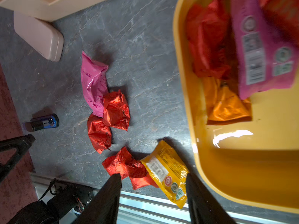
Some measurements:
which way to nudge the arm for the small blue cylinder at (43, 121), left or right
Left
remaining end effector advance to the orange tea bag at (227, 104), in millimetres? No need to be exact. Spell it out.
Eighty-six millimetres
Tell me if the orange tea bag at (227, 104) is further right than the fingers. True or false?
True
What's the distance from my viewpoint to the small blue cylinder at (43, 121), in millimetres? No need to be exact. Spell it out.
Three hundred sixty-seven millimetres
in my own camera frame should I move up or down so I'm pointing straight at the orange tea bag at (227, 104)
Up
